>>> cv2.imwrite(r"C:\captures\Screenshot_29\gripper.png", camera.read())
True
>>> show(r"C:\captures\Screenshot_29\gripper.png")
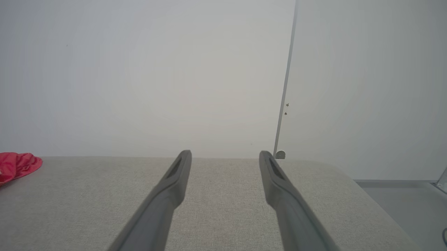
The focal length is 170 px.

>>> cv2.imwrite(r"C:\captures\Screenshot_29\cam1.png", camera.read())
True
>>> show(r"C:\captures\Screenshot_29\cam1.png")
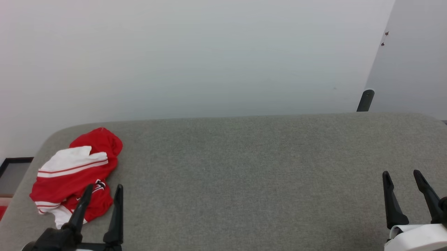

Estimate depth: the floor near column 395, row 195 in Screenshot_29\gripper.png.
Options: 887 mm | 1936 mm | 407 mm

887 mm

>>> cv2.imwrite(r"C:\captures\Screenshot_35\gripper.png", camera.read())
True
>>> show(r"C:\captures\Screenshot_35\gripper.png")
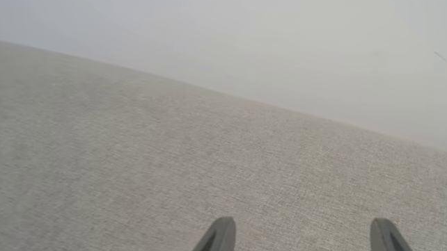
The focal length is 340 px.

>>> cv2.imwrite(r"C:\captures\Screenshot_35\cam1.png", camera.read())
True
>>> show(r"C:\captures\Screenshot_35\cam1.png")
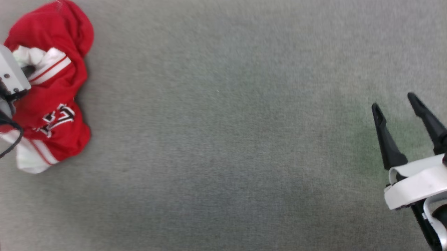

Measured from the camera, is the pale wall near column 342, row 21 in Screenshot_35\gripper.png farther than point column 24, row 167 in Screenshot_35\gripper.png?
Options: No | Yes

Yes

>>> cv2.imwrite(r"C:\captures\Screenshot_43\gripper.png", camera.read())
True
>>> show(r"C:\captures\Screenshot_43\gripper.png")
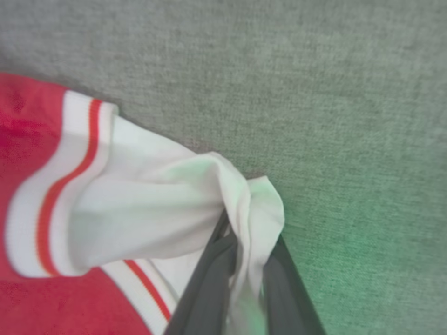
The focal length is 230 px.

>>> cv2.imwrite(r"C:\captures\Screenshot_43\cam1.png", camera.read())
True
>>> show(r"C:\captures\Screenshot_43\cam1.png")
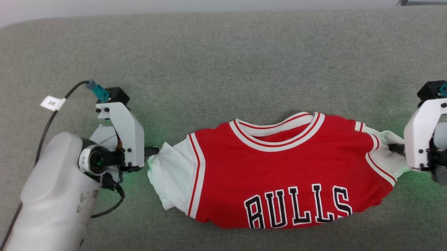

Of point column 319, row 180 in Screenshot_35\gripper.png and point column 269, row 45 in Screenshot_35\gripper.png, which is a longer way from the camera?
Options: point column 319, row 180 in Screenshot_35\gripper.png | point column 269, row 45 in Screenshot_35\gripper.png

point column 269, row 45 in Screenshot_35\gripper.png

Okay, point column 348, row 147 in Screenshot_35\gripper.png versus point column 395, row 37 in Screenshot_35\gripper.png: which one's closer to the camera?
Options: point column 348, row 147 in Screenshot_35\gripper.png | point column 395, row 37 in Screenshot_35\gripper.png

point column 348, row 147 in Screenshot_35\gripper.png

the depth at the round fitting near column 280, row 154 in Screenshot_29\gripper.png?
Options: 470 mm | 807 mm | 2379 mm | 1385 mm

807 mm

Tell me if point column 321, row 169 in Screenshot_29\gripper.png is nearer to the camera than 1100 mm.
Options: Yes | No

Yes

